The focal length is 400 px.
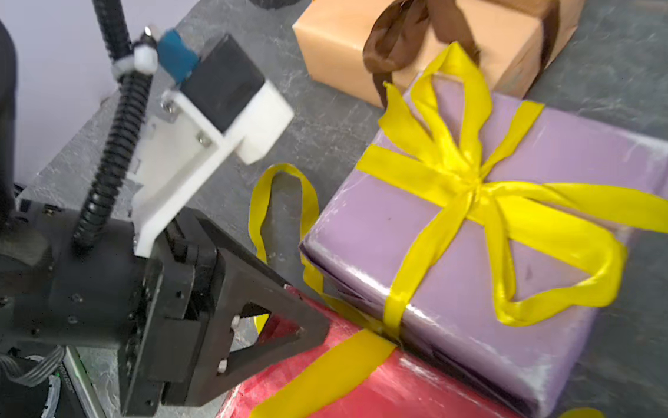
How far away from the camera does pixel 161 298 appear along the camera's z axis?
0.133m

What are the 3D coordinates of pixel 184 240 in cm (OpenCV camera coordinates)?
(-6.4, 1.3, 16.1)

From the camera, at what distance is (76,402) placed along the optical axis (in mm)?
304

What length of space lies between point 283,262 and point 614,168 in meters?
0.209

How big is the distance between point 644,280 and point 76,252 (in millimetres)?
312

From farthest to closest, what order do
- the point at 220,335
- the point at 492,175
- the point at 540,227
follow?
the point at 492,175 > the point at 540,227 > the point at 220,335

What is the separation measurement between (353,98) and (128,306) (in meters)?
0.283

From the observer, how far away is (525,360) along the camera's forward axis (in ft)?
0.636

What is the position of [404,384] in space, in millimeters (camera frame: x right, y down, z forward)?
(33, 80, 200)

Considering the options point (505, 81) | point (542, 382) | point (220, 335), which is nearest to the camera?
point (220, 335)

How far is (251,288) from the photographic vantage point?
0.540ft

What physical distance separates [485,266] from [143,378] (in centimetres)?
16.7

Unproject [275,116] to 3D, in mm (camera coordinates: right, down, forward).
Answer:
(-27, -38, 175)

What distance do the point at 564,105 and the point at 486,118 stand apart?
0.119 metres

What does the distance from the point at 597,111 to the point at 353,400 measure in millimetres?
260

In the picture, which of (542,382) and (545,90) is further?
(545,90)

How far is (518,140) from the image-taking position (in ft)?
0.787

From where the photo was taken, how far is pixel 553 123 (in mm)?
242

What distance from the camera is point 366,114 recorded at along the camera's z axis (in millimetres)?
368

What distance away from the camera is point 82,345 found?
144 millimetres

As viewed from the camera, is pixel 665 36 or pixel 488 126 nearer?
pixel 488 126

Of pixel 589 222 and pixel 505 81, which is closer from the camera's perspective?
pixel 589 222

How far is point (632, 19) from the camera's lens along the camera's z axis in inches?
13.88
